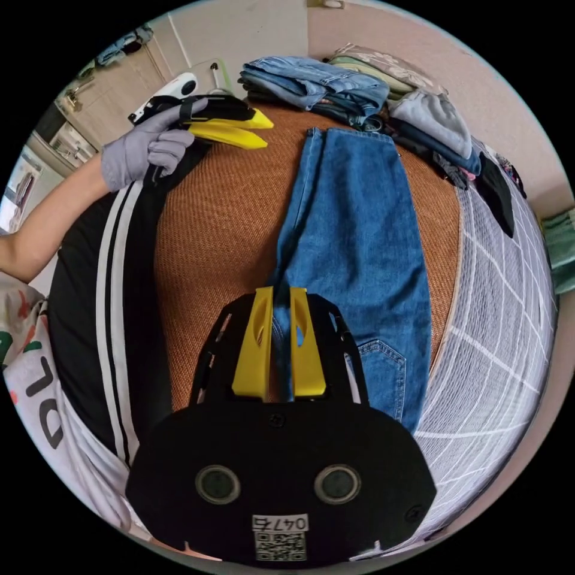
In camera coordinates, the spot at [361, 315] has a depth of 24 centimetres.
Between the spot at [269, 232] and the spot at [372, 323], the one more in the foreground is the spot at [372, 323].
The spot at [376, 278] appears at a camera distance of 24 centimetres.
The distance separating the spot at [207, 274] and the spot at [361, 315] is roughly 27 centimetres.
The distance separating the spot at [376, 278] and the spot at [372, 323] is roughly 7 centimetres.
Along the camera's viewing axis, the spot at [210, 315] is 27 centimetres out.
